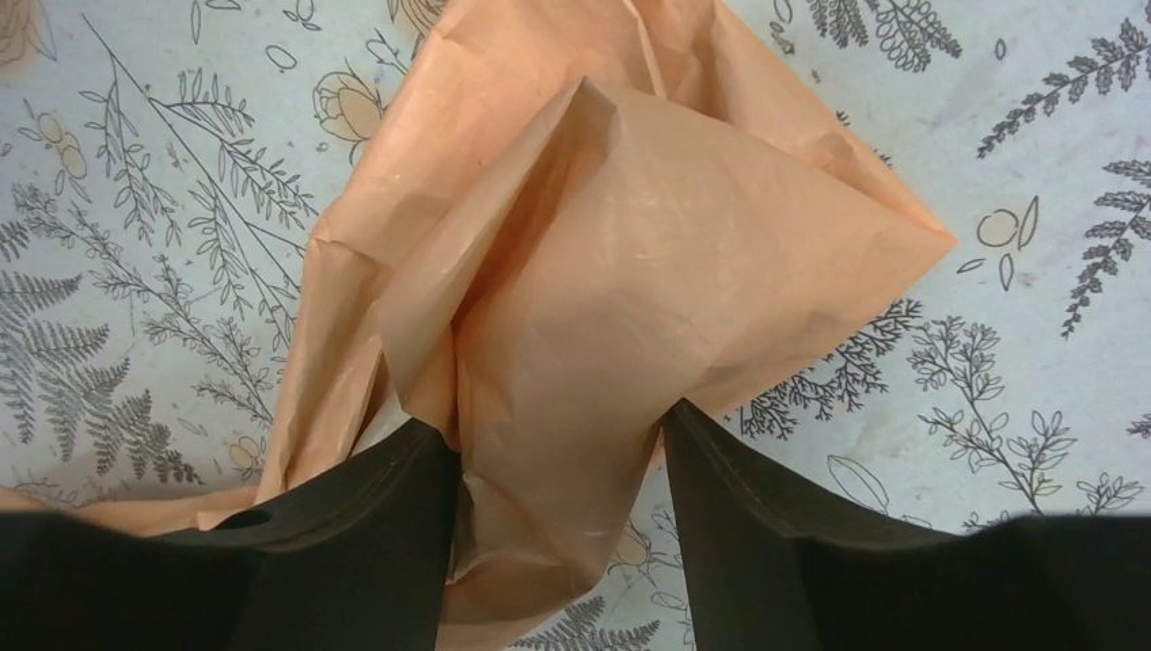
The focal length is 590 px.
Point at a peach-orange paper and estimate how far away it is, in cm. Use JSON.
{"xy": [616, 231], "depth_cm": 10.4}
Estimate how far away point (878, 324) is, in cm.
13.0
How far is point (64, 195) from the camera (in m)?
0.178
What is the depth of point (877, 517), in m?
0.076
